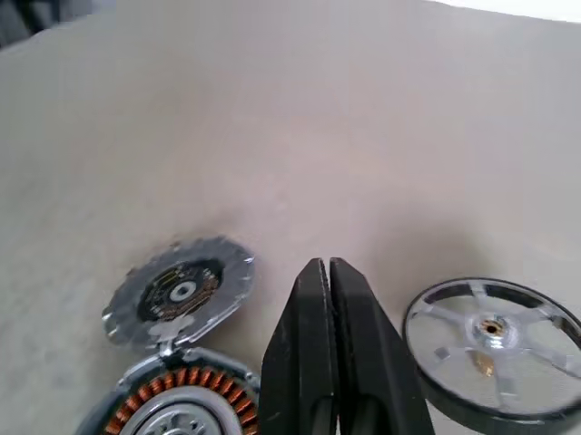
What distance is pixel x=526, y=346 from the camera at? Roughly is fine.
15 centimeters or so.

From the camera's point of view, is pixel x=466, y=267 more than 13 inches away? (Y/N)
N

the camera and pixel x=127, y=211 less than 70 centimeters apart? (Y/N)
Y

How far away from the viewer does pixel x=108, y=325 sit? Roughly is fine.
It's 19 centimeters away.

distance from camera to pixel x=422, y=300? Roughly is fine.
About 17 centimeters.

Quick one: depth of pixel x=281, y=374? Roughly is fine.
Around 6 centimeters.

